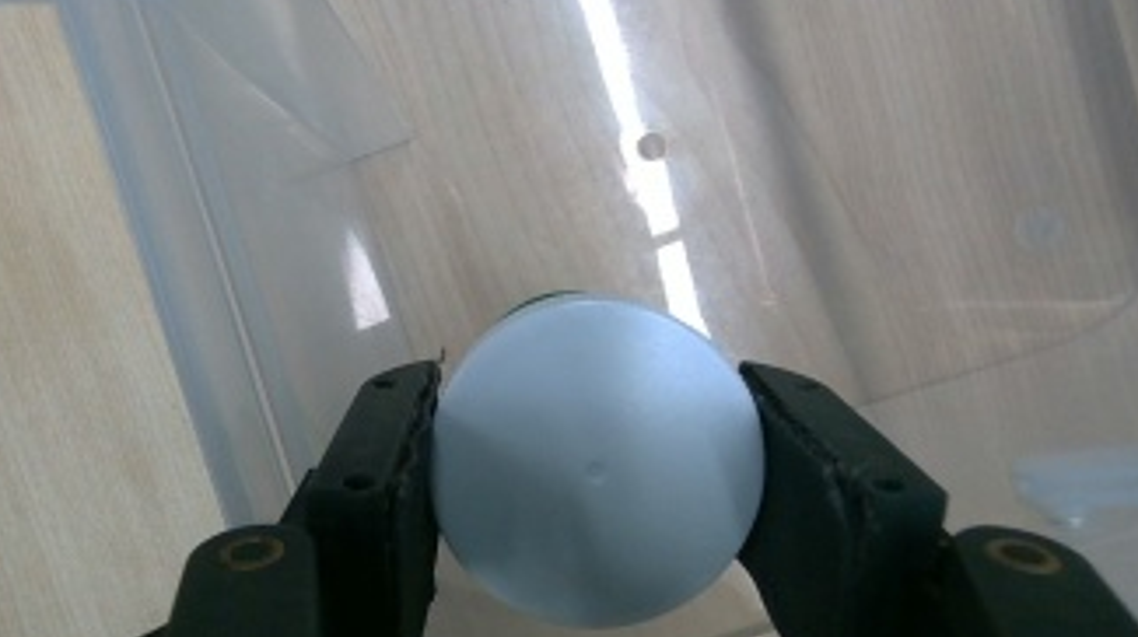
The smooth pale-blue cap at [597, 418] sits 9 cm from the camera.
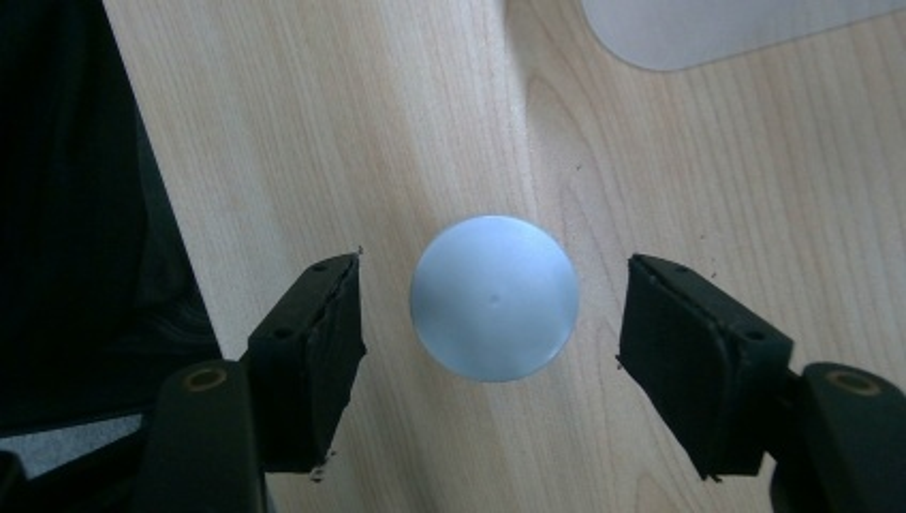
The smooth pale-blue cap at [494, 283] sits 11 cm from the camera.
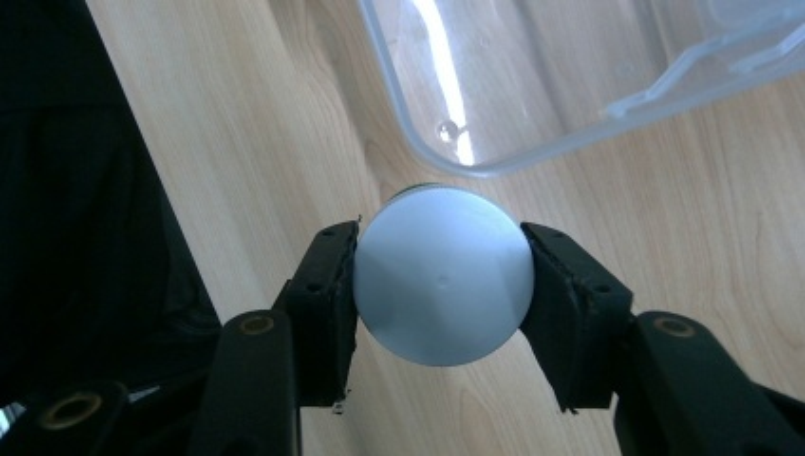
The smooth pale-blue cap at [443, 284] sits 9 cm from the camera.
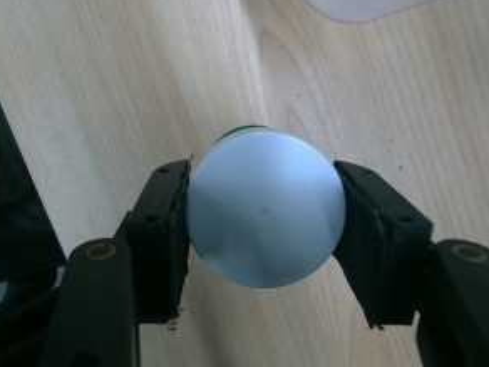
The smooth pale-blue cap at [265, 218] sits 9 cm from the camera.
